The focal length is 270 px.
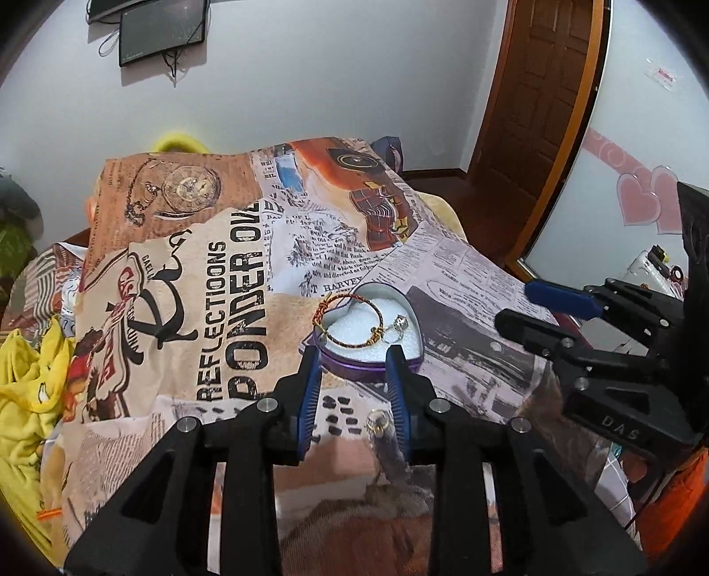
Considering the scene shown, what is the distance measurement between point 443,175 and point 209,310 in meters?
2.177

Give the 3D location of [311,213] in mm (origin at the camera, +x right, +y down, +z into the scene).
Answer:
(-63, -110, 393)

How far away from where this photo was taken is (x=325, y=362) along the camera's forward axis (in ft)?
0.782

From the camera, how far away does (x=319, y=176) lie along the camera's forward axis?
58.7 centimetres

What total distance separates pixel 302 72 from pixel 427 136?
101.4 cm

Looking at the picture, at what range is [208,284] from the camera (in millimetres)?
279

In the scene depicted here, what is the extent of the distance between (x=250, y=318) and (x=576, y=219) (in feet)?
4.122

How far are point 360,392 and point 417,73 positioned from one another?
1.767 meters

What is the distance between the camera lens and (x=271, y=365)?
0.776ft

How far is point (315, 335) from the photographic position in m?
0.234

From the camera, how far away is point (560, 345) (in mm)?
103

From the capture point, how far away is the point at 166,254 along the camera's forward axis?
357 mm

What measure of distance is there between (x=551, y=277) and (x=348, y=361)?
127.3 centimetres

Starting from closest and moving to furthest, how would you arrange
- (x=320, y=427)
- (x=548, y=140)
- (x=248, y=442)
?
(x=248, y=442) → (x=320, y=427) → (x=548, y=140)

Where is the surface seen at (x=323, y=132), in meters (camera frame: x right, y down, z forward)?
(-0.171, -0.854, 1.318)

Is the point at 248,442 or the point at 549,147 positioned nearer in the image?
the point at 248,442

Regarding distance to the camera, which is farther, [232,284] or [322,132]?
[322,132]

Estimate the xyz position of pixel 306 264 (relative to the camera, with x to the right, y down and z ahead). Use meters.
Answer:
(-0.055, -0.028, 0.310)

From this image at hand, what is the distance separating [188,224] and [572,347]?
52.6 cm

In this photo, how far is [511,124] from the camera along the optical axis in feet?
4.713

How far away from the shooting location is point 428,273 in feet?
1.105

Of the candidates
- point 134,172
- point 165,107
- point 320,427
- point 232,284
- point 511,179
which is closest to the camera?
point 320,427

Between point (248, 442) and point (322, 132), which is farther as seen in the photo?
point (322, 132)
